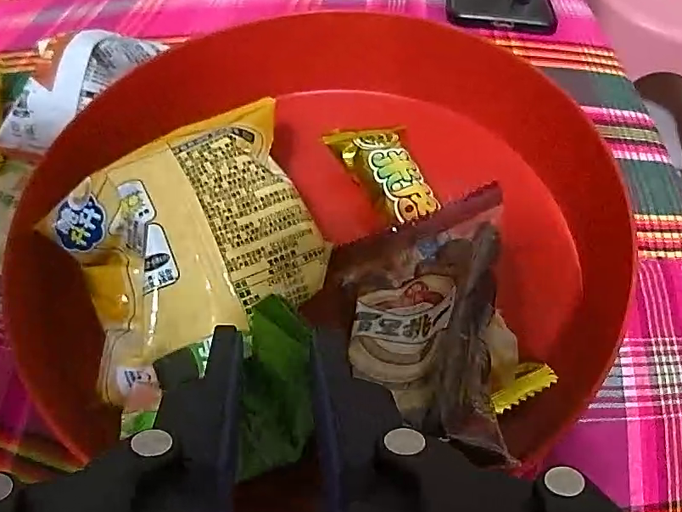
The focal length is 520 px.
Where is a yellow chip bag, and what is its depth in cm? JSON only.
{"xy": [191, 227], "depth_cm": 15.3}
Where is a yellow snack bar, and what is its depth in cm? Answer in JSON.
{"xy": [375, 159], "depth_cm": 20.0}
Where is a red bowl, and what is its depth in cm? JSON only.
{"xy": [478, 116], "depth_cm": 23.1}
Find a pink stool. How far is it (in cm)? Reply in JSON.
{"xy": [667, 32], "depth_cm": 38.2}
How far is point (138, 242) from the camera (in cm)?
15.8
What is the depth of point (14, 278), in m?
0.163
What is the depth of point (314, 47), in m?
0.248
